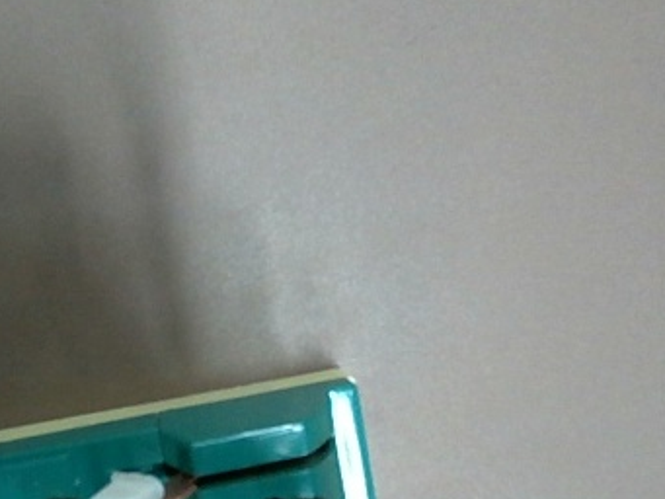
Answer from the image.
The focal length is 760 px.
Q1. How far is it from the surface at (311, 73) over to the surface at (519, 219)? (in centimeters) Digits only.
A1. 7.5

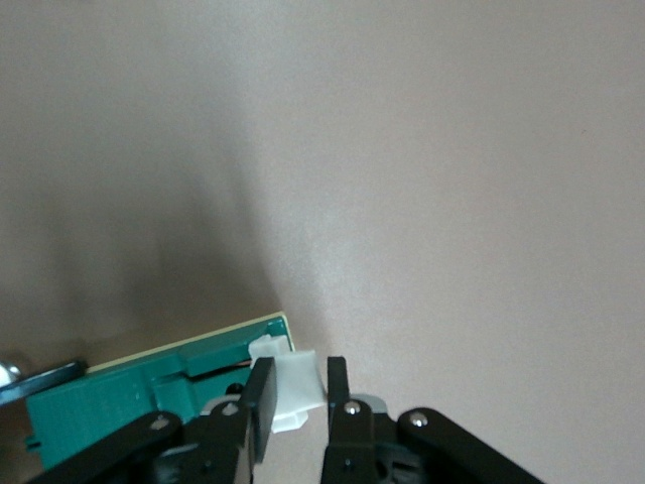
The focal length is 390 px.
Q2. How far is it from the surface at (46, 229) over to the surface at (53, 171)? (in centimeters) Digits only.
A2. 3.0

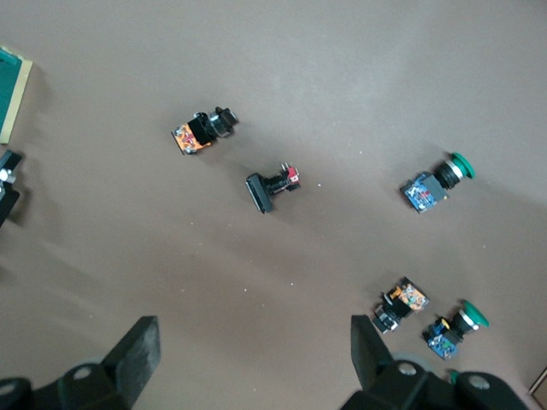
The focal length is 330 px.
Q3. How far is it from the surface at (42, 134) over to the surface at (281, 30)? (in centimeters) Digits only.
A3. 35.1

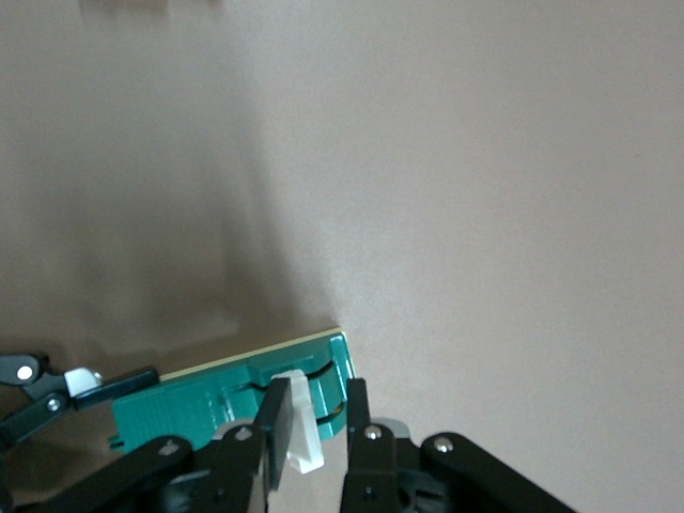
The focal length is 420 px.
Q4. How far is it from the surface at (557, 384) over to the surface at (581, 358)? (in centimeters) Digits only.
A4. 2.4

